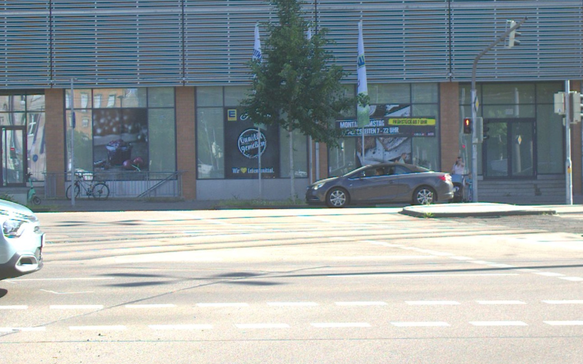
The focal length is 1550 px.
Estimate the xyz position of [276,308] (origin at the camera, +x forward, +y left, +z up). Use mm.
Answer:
(14791, 143, -1202)

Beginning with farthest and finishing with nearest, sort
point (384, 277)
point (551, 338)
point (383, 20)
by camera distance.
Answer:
point (383, 20)
point (384, 277)
point (551, 338)

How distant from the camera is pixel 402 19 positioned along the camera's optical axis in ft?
205

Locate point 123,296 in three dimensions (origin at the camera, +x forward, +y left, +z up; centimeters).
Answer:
(1578, 171, -116)

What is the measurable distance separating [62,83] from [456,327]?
50.5 metres

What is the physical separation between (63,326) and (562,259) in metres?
9.69

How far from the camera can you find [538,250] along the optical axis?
23079 millimetres

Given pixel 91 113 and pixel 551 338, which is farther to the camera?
pixel 91 113

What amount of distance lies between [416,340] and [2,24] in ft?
172

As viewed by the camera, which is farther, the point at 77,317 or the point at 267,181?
the point at 267,181

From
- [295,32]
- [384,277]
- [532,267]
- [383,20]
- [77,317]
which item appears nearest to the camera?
[77,317]

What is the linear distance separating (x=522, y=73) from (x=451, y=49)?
295 centimetres

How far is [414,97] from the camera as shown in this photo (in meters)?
63.0

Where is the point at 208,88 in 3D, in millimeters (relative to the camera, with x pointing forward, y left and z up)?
(63163, 3365, 3771)

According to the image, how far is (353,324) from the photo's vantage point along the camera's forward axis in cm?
1360

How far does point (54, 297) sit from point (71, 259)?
5.60 m

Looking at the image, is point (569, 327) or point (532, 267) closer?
point (569, 327)

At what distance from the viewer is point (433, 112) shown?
63.2 meters

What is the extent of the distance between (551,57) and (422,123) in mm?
5736

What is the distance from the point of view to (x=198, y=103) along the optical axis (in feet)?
207

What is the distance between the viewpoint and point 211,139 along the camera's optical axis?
63168 mm

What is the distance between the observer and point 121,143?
63.2 metres

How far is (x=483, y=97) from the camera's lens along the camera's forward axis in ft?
214
